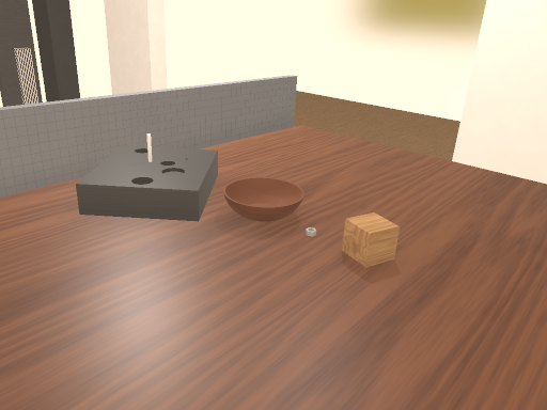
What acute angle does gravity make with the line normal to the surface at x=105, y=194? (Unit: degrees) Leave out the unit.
90
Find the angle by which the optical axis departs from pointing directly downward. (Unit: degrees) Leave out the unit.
67
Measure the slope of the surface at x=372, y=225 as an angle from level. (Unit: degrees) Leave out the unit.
0
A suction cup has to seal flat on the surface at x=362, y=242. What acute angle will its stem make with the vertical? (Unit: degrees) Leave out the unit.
90
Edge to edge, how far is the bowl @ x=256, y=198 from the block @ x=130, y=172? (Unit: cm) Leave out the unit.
3
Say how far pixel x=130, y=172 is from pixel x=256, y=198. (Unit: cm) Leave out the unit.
19
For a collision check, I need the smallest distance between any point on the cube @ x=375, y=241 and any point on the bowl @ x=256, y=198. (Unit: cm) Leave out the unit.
9
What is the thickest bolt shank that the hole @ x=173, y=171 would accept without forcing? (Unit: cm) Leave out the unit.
3
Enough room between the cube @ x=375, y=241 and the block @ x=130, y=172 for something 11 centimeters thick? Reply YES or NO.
YES
